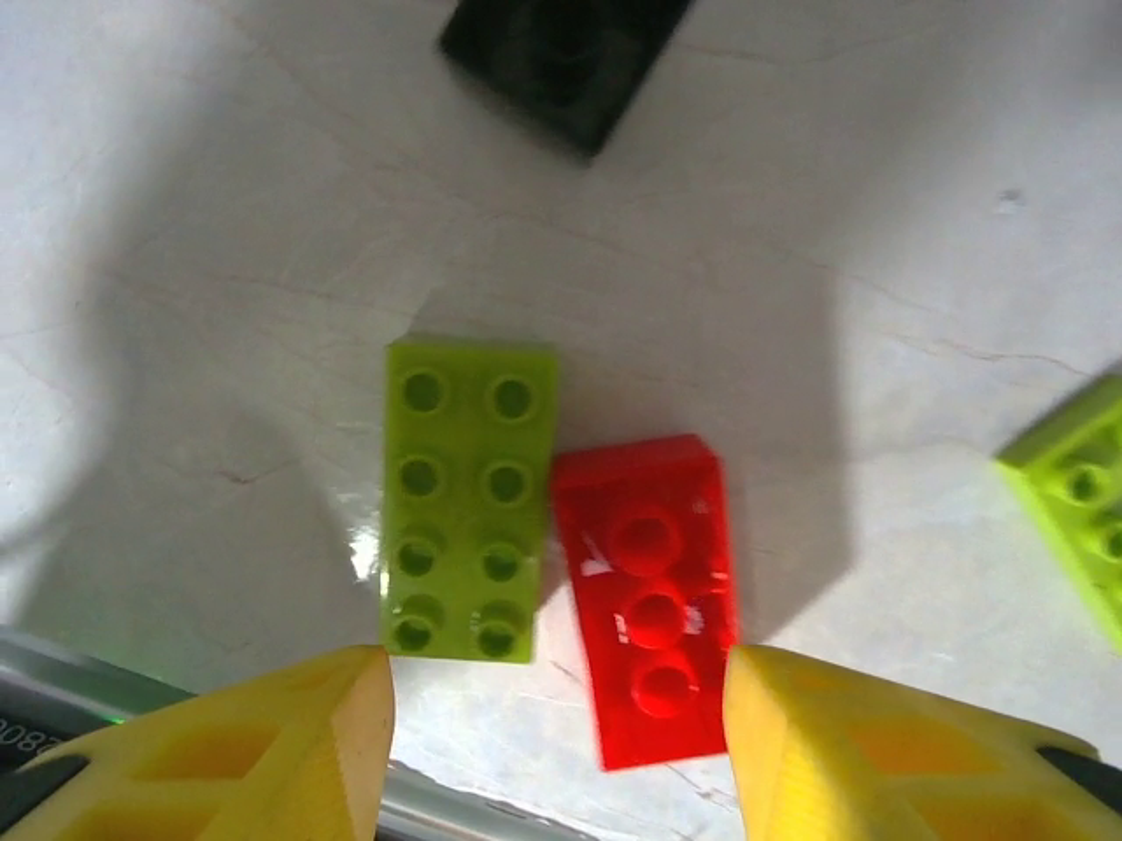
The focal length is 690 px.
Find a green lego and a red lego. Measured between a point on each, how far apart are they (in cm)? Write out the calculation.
Green lego: pixel (1080, 500), depth ~ 14.0 cm
Red lego: pixel (647, 594), depth ~ 13.6 cm
Offset across the image ~ 9.2 cm
Depth offset = 14.0 - 13.6 = 0.4 cm
Distance = sqrt(offset across the image**2 + depth offset**2) = sqrt(9.2**2 + 0.4**2) = 9.2 cm
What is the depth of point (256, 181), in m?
0.136
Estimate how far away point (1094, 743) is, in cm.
16.9
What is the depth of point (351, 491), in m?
0.151
